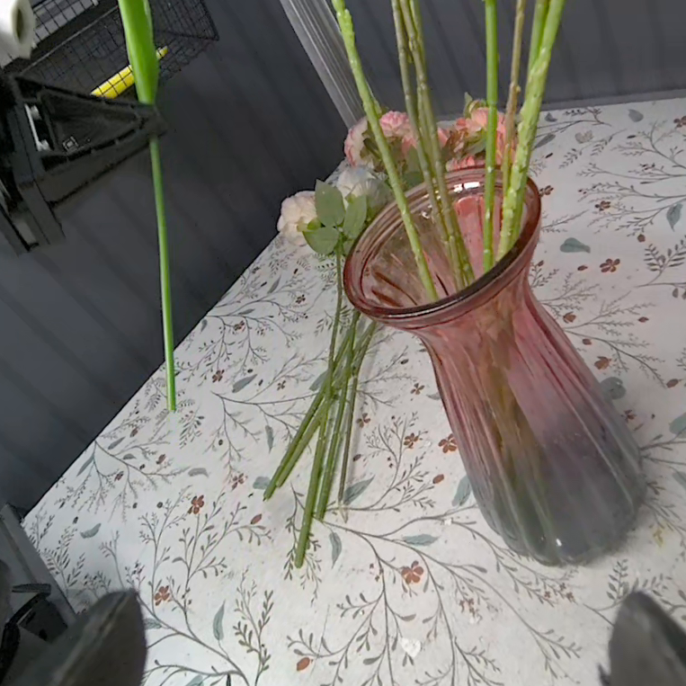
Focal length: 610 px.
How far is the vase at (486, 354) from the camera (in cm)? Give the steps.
Actual size ≈ 21.8 cm
Opposite edges: (421, 187), (567, 563)
Size in pixels = √((567 - 421)² + (563 - 187)²) = 403 px
Distance from the camera = focal length · actual size / size in pixels = 610 · 21.8 / 403 = 33.0 cm
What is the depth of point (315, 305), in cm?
70.6
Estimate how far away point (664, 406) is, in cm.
40.7
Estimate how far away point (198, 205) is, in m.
0.86
